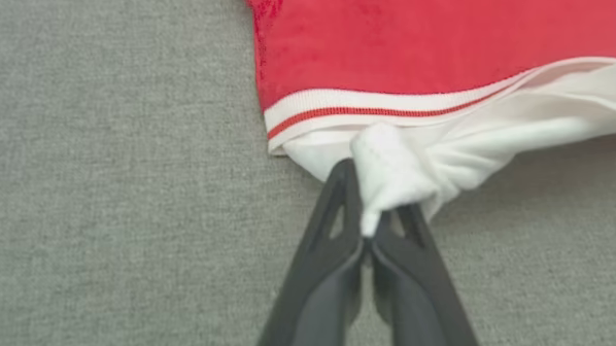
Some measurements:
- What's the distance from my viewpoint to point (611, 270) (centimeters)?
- 15.8cm, roughly.
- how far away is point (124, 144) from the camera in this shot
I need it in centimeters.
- The depth is 17.1cm.
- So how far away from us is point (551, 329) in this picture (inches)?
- Roughly 5.8in from the viewpoint.
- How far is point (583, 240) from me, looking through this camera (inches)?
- Depth: 6.4in.
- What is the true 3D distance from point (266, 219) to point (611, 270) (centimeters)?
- Around 11.3cm, point to point.
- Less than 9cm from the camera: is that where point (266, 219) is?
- No.
